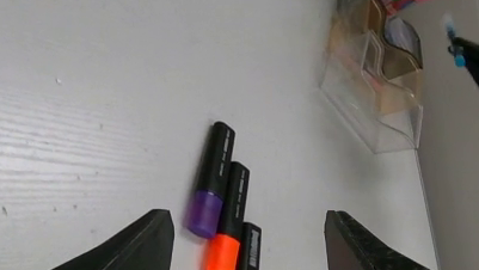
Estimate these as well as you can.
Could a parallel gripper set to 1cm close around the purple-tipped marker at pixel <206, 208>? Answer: No
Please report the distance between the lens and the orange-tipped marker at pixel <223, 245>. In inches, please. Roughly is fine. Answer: ~15in
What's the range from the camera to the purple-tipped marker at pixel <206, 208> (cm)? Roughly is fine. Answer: ~37cm
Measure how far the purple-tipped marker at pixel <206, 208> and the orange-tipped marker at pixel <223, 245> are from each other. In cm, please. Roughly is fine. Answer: ~3cm
